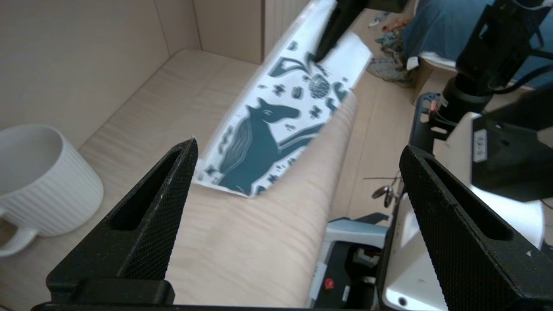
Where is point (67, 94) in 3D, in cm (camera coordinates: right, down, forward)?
(-27.3, -8.5, 36.0)

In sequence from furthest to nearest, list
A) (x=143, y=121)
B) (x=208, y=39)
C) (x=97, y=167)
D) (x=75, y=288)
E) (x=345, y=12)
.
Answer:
1. (x=208, y=39)
2. (x=143, y=121)
3. (x=97, y=167)
4. (x=345, y=12)
5. (x=75, y=288)

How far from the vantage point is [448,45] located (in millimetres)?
1207

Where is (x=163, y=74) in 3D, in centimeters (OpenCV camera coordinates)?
(-20.8, -15.5, 50.6)

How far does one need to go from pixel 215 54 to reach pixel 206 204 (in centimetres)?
32.9

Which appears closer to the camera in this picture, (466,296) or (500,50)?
(466,296)

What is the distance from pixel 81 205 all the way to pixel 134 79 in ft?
0.780

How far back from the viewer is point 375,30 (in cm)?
197.1

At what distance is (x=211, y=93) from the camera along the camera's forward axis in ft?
1.576

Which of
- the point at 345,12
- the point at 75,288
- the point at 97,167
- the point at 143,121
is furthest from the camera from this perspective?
the point at 143,121

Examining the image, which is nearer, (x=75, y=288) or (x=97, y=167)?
(x=75, y=288)

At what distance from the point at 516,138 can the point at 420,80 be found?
141.6cm

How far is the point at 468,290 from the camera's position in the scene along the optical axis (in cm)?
7.6

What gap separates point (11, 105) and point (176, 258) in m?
0.248

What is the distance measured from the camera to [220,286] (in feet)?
0.981

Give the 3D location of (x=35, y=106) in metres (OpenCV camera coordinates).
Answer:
(-0.286, -0.063, 0.328)

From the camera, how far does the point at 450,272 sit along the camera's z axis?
85 millimetres

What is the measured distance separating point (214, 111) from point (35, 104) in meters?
0.224

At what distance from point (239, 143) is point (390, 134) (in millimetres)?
1289

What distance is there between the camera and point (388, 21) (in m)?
2.052

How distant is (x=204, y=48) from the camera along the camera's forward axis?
1.802 ft

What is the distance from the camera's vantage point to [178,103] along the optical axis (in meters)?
0.462
